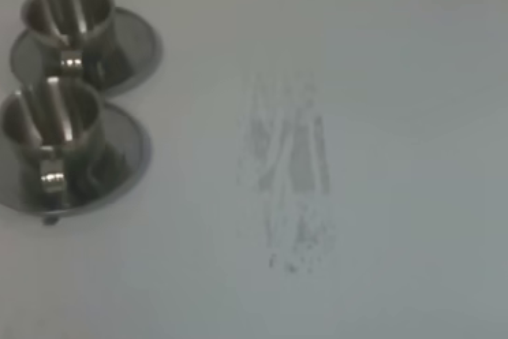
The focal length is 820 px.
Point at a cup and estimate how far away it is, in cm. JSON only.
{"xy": [67, 14], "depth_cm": 53.7}
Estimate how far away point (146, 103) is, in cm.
52.9
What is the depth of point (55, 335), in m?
0.417
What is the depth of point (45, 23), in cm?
53.0
